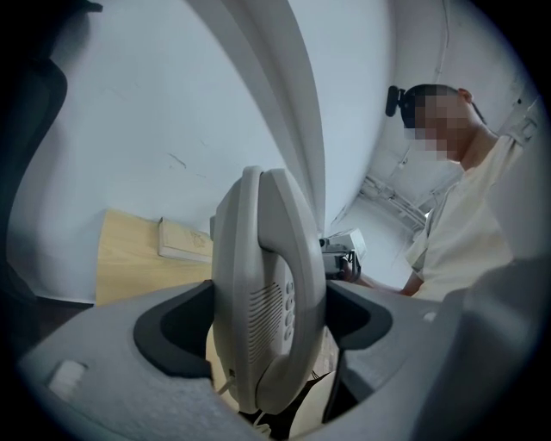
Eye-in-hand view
Taking depth into account, what's the distance between the spot at pixel (x=194, y=256) and the spot at pixel (x=195, y=252)? Tell me briefly.
Answer:
1.4 centimetres or so.
Locate the handset and estimate the distance from the camera (cm).
Answer:
(x=307, y=284), 5.9 centimetres
